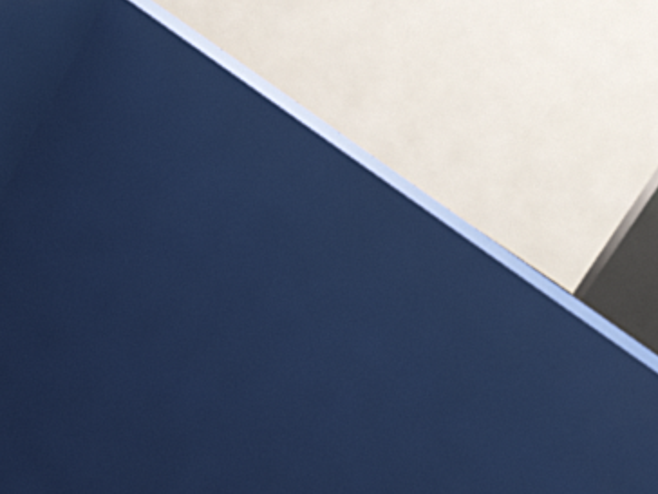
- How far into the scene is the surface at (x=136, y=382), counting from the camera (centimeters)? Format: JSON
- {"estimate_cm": 51.4}
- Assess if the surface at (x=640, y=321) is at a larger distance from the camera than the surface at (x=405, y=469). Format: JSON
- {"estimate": true}
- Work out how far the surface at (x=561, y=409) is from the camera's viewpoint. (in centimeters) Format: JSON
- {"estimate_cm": 47.3}
